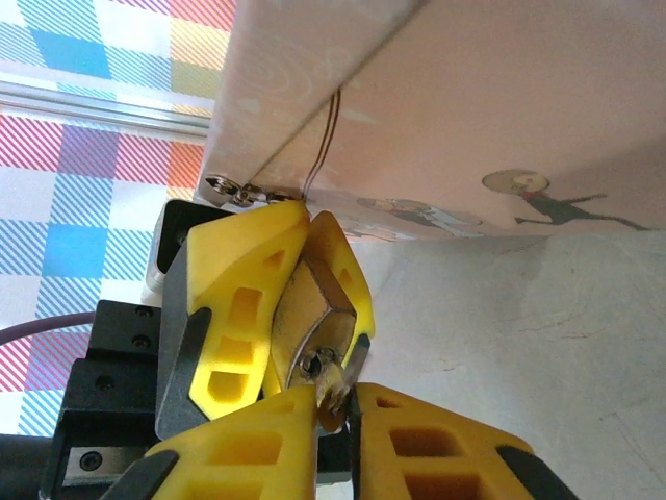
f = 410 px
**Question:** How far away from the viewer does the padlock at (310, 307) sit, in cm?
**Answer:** approximately 9.6 centimeters

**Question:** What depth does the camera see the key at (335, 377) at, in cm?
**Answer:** approximately 9.5 centimeters

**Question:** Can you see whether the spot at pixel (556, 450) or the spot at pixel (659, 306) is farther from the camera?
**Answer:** the spot at pixel (556, 450)

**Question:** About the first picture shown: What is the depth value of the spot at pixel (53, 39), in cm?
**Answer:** approximately 56.2 centimeters

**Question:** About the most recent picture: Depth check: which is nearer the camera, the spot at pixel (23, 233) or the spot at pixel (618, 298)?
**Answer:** the spot at pixel (618, 298)

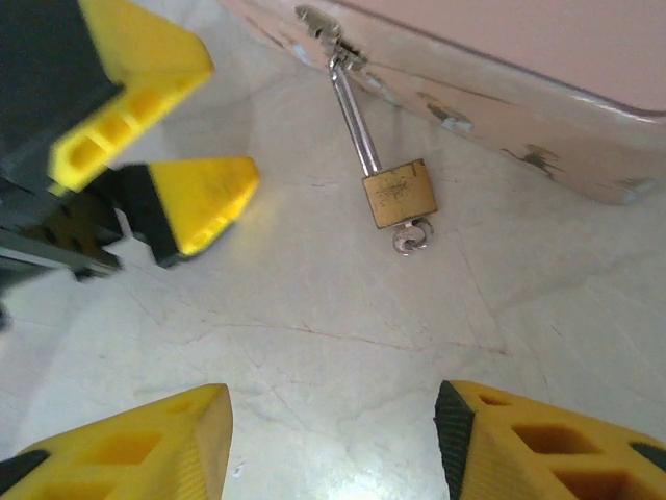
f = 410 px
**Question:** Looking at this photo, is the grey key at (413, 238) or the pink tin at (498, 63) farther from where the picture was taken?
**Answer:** the grey key

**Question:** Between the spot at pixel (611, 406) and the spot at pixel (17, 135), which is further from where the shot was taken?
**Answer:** the spot at pixel (611, 406)

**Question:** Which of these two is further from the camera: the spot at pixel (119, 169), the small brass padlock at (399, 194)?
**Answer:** the spot at pixel (119, 169)

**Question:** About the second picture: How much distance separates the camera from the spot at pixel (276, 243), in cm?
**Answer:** approximately 23.7 centimeters

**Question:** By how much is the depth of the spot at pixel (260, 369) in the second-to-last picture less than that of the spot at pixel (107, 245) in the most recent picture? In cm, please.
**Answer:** 10.9 centimeters

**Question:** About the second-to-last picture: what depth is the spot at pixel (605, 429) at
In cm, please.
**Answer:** approximately 12.3 centimeters

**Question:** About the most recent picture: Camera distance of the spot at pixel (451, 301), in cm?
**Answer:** approximately 18.9 centimeters

